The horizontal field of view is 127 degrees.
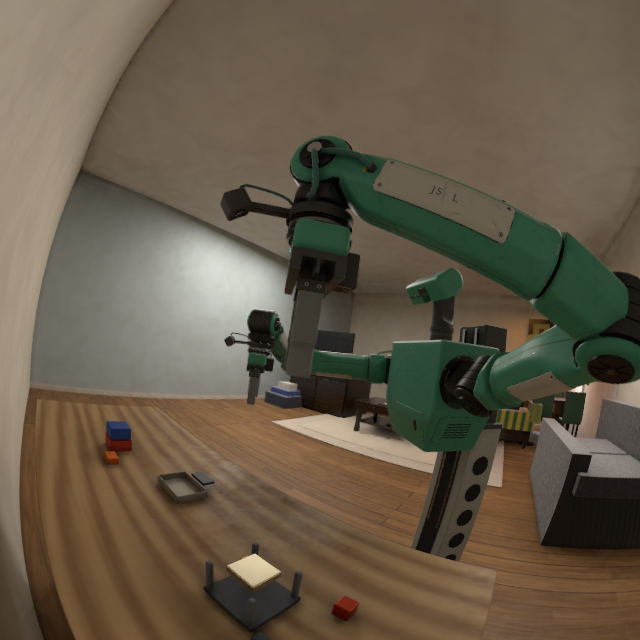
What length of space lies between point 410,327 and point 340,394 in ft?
10.45

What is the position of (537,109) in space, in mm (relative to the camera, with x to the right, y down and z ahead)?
(1539, -1490, 1232)

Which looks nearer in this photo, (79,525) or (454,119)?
(79,525)

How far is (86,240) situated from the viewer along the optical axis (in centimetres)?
286.5

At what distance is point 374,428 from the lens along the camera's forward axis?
14.183 feet

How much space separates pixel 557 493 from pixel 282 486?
2056 mm

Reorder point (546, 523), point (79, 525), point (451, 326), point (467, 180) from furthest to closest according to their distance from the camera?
point (467, 180)
point (546, 523)
point (451, 326)
point (79, 525)

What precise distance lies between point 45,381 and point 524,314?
8.82 metres

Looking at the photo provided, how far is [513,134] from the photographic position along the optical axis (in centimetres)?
157.2

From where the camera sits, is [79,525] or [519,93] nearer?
[79,525]

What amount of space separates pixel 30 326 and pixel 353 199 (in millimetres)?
3367

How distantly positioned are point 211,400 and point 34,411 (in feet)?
9.91

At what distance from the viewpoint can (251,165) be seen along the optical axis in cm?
274.1

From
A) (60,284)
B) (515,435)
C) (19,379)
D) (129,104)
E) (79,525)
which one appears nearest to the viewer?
(79,525)

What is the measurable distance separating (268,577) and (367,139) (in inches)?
106.12

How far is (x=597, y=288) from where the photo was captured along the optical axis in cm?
16.6

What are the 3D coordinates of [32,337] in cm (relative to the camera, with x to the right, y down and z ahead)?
(-352.1, 21.4, 227.4)

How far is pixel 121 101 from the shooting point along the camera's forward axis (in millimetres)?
1597

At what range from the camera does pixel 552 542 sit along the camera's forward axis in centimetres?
103.6

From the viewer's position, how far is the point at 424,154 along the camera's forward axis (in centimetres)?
216.8

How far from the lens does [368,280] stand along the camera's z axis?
6.78 m

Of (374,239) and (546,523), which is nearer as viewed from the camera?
(546,523)

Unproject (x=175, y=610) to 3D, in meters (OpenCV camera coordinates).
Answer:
(-0.167, 0.335, 0.179)
